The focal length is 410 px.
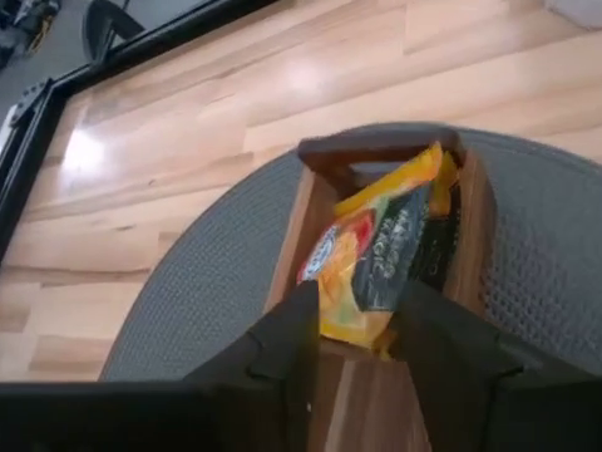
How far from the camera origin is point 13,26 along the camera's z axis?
4.109m

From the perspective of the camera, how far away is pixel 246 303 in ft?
0.803

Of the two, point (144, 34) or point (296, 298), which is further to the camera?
point (144, 34)

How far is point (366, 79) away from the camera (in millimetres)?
264

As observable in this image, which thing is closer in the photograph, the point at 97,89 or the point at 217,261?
the point at 217,261

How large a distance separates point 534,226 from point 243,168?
195mm

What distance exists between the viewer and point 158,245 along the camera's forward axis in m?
0.317

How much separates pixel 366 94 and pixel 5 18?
5298 millimetres

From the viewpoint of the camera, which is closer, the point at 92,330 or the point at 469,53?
the point at 469,53

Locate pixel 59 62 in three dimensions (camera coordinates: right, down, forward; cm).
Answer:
(-193.1, -131.4, 337.1)

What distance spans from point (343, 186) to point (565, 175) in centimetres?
9.9

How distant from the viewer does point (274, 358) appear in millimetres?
64

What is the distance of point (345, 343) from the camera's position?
0.131 metres

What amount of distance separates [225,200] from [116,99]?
0.254 metres

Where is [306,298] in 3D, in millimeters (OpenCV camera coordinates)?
(1, 16, 91)

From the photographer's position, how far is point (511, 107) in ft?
0.659

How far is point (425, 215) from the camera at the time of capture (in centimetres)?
13.1
